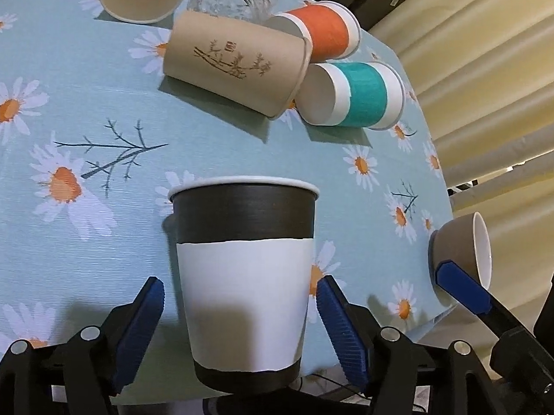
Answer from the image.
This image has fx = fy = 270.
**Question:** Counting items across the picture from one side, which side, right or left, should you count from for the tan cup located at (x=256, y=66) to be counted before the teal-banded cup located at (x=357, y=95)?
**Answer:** left

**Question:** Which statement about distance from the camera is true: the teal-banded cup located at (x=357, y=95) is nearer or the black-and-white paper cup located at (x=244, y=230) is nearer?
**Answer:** the black-and-white paper cup is nearer

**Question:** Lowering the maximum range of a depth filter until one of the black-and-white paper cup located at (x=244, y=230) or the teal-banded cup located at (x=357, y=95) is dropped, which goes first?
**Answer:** the teal-banded cup

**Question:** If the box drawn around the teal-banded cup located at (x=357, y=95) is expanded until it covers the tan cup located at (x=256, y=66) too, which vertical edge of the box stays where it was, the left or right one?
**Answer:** right

